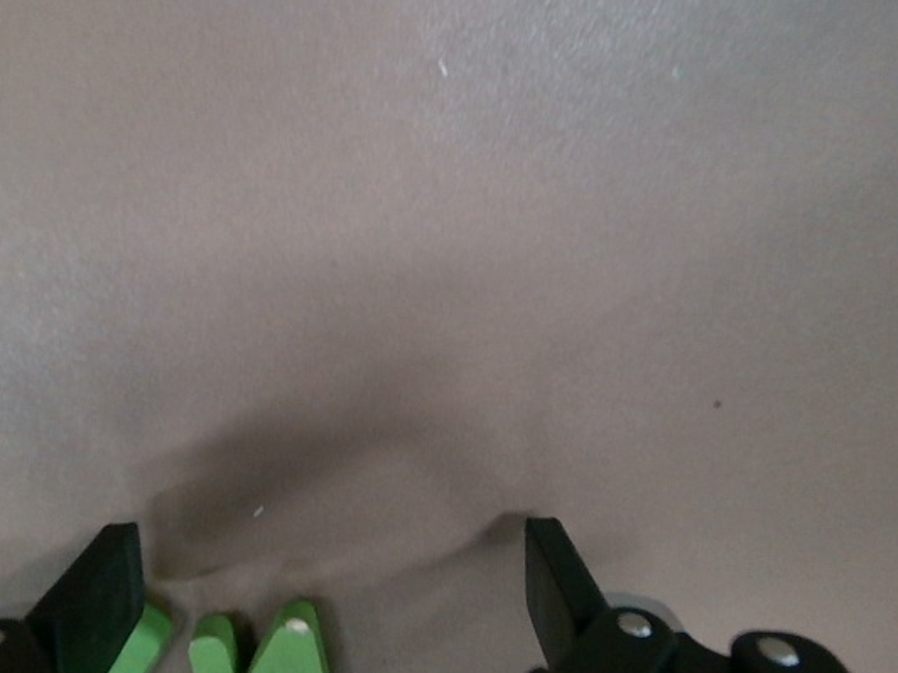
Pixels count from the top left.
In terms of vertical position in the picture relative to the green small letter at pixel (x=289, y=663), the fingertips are further up.
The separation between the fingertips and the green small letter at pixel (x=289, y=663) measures 1.2 in.
